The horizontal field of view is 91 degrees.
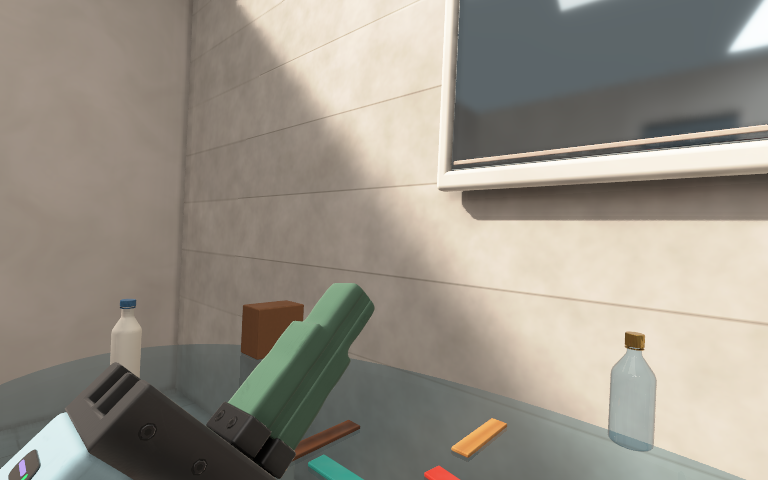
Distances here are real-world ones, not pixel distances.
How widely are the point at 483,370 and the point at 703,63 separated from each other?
2.727ft

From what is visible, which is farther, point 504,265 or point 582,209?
point 504,265

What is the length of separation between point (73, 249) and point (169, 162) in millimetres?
711

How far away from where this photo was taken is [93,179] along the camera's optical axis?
6.863ft

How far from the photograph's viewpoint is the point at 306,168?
63.03 inches

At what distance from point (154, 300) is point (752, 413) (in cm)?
265.8

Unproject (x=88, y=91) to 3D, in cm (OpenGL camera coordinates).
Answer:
(-160.3, 80.6, -206.2)

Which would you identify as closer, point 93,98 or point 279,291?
point 279,291

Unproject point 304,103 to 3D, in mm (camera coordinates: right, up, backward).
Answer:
(-340, 583, -1624)

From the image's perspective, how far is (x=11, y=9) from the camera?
1.830 meters

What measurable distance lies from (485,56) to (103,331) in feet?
7.875

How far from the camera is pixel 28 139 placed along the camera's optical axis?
1891mm

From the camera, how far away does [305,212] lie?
5.238 ft

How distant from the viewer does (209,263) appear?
7.146 ft

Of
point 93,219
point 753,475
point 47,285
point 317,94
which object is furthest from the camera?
point 93,219

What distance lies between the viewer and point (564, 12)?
2.876ft

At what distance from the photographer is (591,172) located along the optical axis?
81.7cm

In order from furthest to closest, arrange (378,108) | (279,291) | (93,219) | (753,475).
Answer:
(93,219)
(279,291)
(378,108)
(753,475)

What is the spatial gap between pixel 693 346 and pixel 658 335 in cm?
5.8

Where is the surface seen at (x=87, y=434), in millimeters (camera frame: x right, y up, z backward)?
(-82, -54, -105)

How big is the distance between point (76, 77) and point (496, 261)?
7.766 feet

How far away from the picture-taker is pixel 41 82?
1.919m

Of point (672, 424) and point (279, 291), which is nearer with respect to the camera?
point (672, 424)
